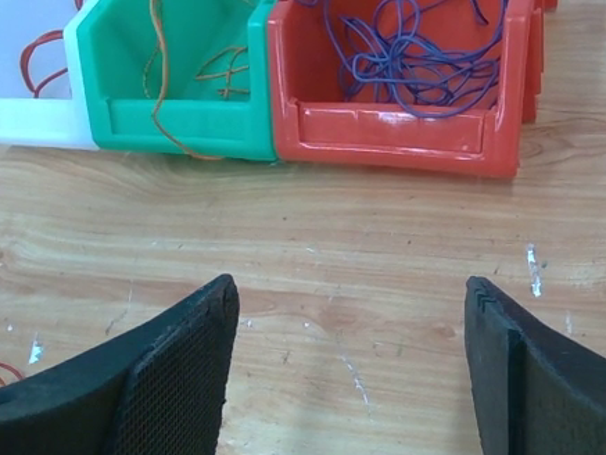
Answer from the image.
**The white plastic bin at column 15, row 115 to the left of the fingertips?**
yes

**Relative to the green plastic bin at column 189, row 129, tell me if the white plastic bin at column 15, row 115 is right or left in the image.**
left

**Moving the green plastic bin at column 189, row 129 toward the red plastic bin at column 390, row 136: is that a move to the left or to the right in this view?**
right

